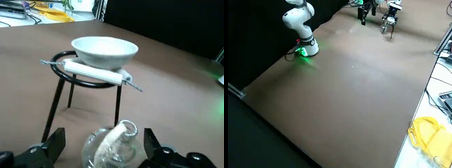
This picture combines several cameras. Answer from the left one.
As for the spot at <32, 89> and the alcohol lamp located at <114, 150>, the farther away is the spot at <32, 89>.
Of the spot at <118, 77> and the spot at <209, 162>, the camera is farther from the spot at <118, 77>.
Going straight from the spot at <32, 89> to the alcohol lamp located at <114, 150> covers 23.0 centimeters.
